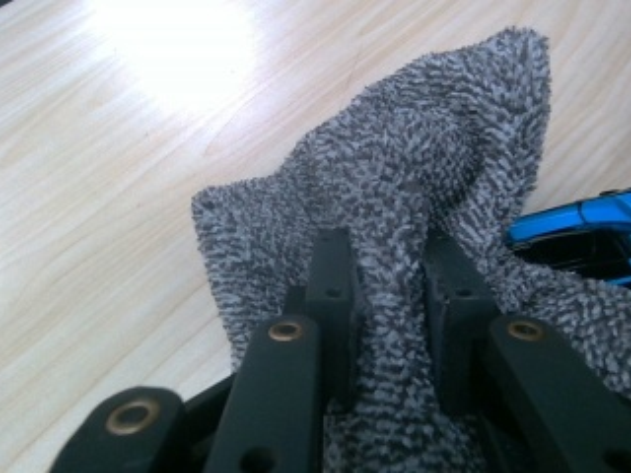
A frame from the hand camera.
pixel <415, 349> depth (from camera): 8.4 centimeters.
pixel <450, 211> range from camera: 10.3 centimeters.
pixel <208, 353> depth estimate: 15.1 centimeters.
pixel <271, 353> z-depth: 6.6 centimeters.
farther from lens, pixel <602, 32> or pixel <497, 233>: Pixel <602, 32>.
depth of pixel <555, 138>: 17.5 centimeters.
